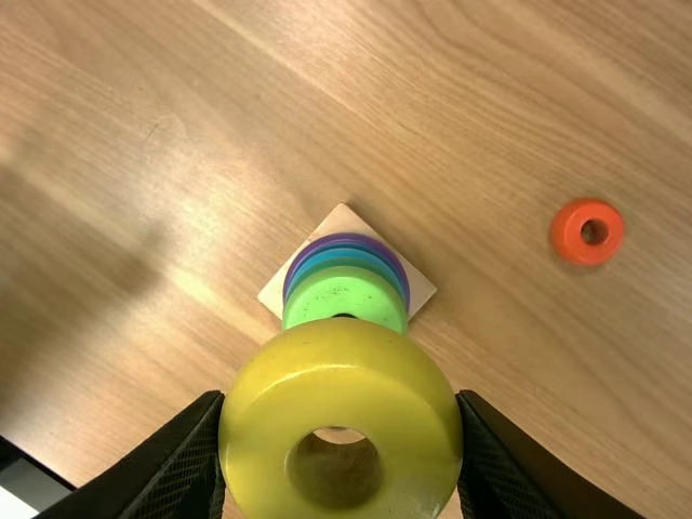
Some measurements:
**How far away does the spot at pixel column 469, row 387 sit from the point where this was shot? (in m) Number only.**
0.294

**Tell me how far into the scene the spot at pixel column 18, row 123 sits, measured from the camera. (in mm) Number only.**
288

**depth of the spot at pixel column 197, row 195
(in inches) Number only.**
11.4

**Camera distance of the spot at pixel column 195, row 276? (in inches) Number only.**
11.6

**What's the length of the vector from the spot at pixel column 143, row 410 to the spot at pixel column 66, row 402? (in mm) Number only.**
58

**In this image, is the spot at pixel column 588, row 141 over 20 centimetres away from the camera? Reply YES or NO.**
YES

